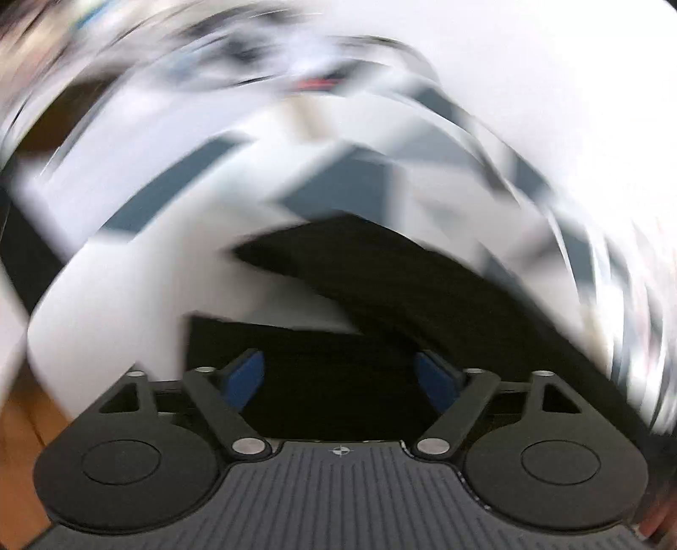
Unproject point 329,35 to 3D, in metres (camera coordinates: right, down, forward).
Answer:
(-0.016, -0.441, 0.445)

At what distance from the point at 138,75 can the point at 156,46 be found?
0.107m

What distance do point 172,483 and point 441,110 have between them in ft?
1.665

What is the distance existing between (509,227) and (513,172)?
131mm

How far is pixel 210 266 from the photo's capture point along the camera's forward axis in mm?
208

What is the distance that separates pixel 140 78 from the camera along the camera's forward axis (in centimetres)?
24.6

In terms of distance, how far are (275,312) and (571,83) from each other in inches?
20.35

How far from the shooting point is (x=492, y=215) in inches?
13.01

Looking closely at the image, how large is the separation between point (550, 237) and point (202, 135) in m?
0.431

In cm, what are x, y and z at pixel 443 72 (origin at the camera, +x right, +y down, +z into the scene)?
(17.3, -34.2, 41.9)

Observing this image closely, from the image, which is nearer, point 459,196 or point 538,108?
point 459,196

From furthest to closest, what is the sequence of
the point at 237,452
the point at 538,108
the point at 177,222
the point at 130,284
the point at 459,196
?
the point at 538,108
the point at 459,196
the point at 177,222
the point at 130,284
the point at 237,452

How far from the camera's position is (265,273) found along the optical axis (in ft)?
0.688

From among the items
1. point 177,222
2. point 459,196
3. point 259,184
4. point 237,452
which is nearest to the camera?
point 237,452

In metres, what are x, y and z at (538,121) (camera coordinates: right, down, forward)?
(0.321, -0.256, 0.388)

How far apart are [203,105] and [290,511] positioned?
327mm

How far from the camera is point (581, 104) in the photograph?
0.322 meters

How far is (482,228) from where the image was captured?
312 mm

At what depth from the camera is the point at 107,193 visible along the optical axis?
19.4 cm

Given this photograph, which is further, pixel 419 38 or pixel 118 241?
pixel 419 38

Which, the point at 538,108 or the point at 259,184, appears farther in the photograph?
the point at 538,108

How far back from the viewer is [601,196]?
1.301 ft

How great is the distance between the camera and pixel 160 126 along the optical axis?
9.14 inches
